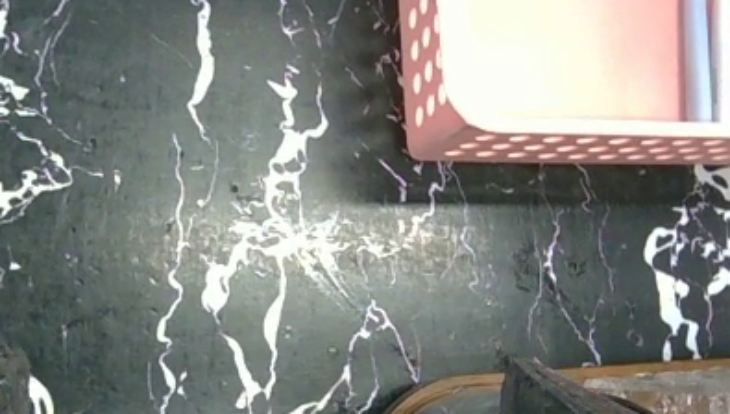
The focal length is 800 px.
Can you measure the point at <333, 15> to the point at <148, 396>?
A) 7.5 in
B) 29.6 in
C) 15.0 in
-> A
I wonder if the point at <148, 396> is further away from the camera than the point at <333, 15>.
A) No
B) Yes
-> A
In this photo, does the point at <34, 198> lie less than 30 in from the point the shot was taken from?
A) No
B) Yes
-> B
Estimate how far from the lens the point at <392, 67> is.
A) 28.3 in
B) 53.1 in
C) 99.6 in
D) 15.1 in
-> D
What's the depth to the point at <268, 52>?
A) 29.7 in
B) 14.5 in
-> B
